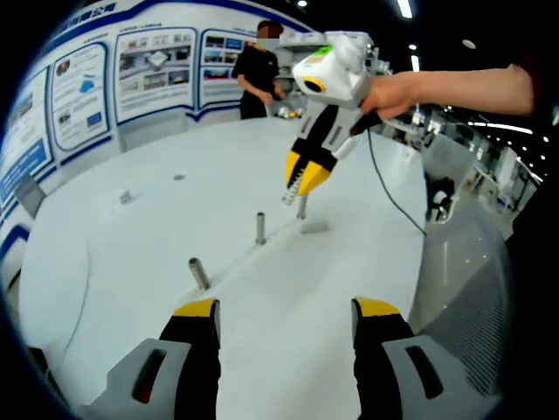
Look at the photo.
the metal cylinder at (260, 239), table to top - 5.6 cm
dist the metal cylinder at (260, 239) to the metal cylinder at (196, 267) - 12.3 cm
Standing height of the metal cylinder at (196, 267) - 5.7 cm
